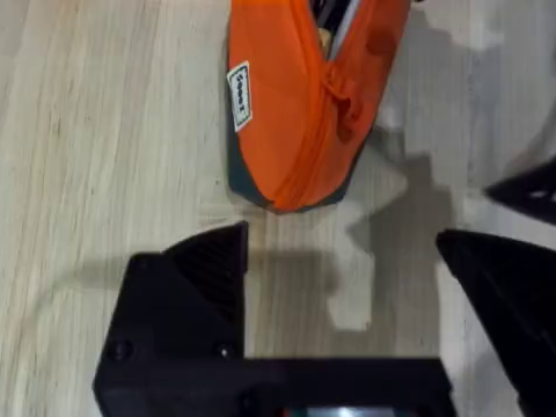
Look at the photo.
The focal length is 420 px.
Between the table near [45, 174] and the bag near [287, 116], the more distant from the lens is the table.
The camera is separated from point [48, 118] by 279 millimetres.
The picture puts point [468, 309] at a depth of 290 millimetres.
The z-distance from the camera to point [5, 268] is 259 millimetres.
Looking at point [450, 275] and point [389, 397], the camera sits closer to point [389, 397].
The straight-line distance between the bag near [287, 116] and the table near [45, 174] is 170 millimetres.
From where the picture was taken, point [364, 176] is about 299 millimetres away.
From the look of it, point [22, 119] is 277 millimetres from the camera.
